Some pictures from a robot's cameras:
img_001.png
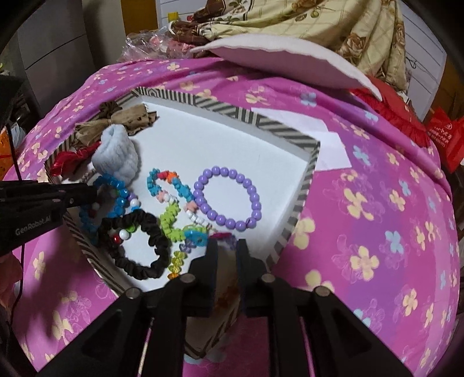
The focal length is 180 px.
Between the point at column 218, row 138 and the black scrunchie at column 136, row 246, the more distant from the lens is the point at column 218, row 138.
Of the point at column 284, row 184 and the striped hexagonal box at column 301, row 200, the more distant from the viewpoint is the point at column 284, row 184.
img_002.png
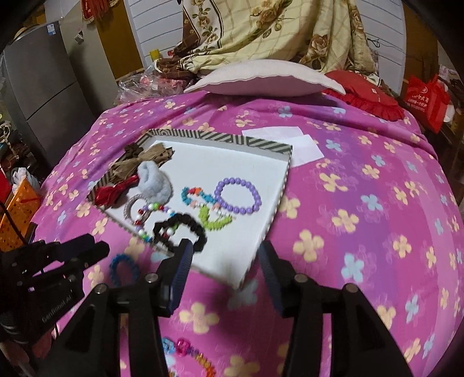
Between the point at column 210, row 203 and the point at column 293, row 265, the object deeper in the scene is the point at column 210, row 203.
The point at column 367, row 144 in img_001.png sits 0.239 metres from the camera.
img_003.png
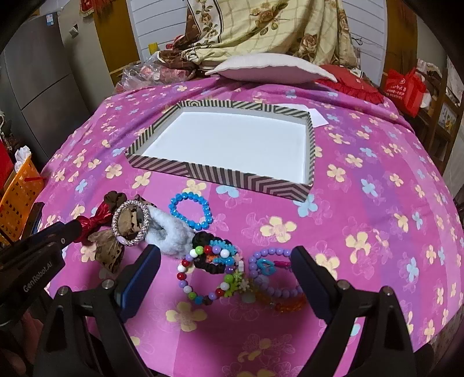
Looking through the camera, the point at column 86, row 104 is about 1.168 metres away.
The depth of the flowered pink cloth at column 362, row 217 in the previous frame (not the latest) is 0.204 metres.
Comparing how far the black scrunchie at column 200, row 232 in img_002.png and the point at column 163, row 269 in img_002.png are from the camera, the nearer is the point at column 163, row 269 in img_002.png.
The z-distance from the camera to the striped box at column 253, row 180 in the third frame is 0.236 metres.
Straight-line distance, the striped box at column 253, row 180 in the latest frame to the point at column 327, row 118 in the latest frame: 0.330 metres.
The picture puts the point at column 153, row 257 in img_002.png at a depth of 0.225 metres.
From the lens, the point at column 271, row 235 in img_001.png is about 0.153 metres away.
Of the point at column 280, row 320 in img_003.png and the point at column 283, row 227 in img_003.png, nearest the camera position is the point at column 280, row 320 in img_003.png.
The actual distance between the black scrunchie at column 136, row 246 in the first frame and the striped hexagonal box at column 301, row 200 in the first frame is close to 0.152 metres.
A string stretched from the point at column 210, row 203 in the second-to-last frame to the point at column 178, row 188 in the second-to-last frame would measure 0.070 metres.
